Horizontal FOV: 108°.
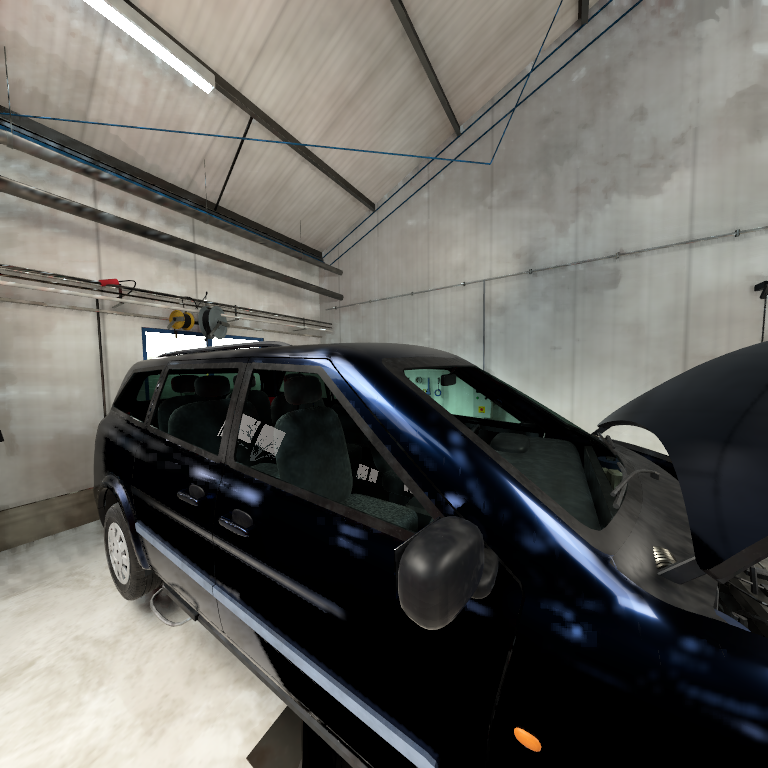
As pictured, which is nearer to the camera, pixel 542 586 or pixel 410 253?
pixel 542 586

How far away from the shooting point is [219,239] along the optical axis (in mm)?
4285

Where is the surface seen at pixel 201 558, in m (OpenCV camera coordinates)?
(-0.834, 0.798, 1.255)

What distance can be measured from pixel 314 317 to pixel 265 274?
1.749 meters

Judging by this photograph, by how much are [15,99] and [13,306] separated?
190.4 centimetres

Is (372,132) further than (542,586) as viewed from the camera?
Yes

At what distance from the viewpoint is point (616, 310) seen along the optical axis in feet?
10.635

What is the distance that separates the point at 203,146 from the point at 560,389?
17.805 feet

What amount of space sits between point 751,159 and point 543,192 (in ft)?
5.779

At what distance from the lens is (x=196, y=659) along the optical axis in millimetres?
1640

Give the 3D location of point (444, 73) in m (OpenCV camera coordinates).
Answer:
(0.751, -3.856, 3.411)

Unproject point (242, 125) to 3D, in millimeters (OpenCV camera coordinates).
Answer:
(-1693, -3094, 3287)

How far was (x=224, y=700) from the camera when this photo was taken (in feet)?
4.706

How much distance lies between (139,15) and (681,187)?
17.213ft

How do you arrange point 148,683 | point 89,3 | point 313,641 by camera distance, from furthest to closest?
point 89,3
point 148,683
point 313,641

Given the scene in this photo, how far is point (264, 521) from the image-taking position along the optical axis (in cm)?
102.1

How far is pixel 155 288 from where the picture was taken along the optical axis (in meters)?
3.639

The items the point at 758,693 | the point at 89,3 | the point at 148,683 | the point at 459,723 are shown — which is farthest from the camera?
the point at 89,3

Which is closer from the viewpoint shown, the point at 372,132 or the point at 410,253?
the point at 372,132

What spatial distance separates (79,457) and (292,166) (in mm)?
4561

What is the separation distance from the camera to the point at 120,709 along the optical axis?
1.402 metres

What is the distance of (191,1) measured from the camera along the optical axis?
2.338 meters

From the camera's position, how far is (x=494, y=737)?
59.3cm
